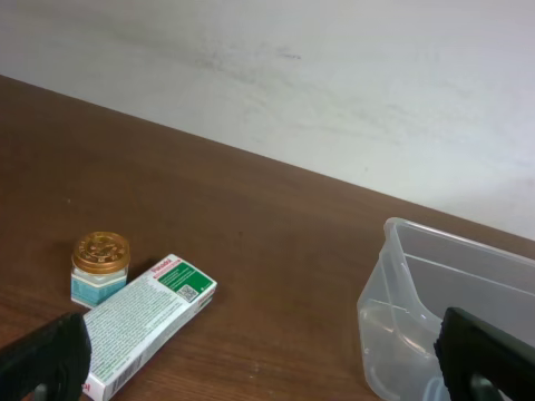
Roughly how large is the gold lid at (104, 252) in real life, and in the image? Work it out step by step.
True span ~ 3.7 cm
Edges: (74, 252), (128, 252)
Span in pixels = 128 - 74 = 54 px
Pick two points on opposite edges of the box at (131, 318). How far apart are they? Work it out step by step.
True span ~ 5.0 cm
Edges: (110, 297), (159, 346)
Span in pixels = sqrt((159 - 110)**2 + (346 - 297)**2) = 69 px
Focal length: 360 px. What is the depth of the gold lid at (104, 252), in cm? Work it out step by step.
Distance from the camera = focal length * true span / span in pixels = 360 * 3.7 / 54 = 24.7 cm
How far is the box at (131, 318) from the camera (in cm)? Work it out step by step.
Distance from the camera = focal length * true span / span in pixels = 360 * 5.0 / 69 = 26.1 cm
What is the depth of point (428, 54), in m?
0.539
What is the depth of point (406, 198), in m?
0.651
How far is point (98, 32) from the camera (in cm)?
57.6
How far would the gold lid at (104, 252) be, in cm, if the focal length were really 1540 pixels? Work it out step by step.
Distance from the camera = focal length * true span / span in pixels = 1540 * 3.7 / 54 = 105.5 cm
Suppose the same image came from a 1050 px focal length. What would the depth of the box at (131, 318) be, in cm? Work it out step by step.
Distance from the camera = focal length * true span / span in pixels = 1050 * 5.0 / 69 = 76.1 cm
